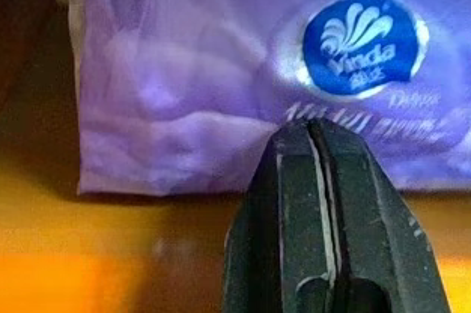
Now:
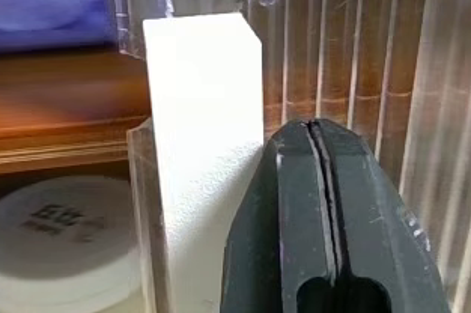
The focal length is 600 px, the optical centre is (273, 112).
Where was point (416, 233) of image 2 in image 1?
on the gripper
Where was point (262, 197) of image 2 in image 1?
on the gripper
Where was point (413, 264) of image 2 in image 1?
on the gripper
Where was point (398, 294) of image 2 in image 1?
on the gripper
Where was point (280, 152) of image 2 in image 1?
on the gripper
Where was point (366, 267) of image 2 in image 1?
on the gripper
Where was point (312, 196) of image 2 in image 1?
on the gripper
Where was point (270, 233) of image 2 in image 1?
on the gripper
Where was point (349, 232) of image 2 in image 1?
on the gripper
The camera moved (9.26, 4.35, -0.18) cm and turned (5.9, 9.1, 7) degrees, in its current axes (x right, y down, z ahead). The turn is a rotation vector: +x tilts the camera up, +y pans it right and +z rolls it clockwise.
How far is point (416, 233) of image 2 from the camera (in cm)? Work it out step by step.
In image 1: it moves with the camera, so can't triangulate
Depth ≈ 7.8 cm
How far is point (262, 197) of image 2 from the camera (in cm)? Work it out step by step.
In image 1: it moves with the camera, so can't triangulate
Depth ≈ 8.3 cm
